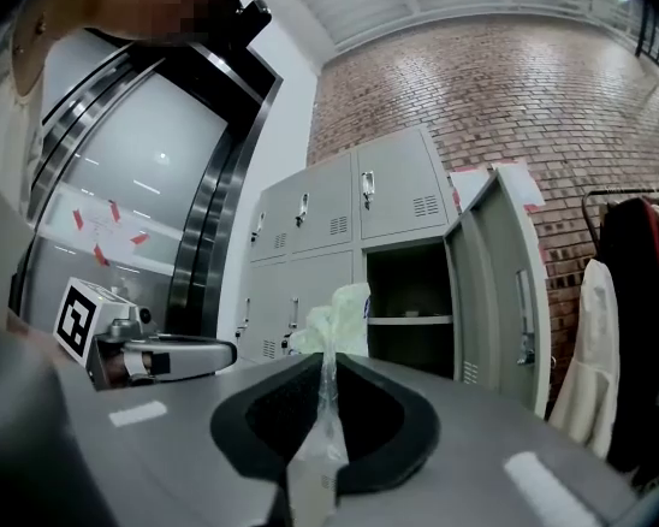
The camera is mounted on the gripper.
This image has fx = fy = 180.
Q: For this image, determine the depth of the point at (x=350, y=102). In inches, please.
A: ~58.3 in.
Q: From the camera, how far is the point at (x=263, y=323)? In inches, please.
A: ~27.4 in.
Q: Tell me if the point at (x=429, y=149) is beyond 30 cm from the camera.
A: Yep.
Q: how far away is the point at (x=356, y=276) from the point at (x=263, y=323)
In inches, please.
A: ~17.0 in.
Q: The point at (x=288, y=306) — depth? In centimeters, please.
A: ~65.1 cm.
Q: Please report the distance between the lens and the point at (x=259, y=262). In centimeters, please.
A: ~81.1 cm.
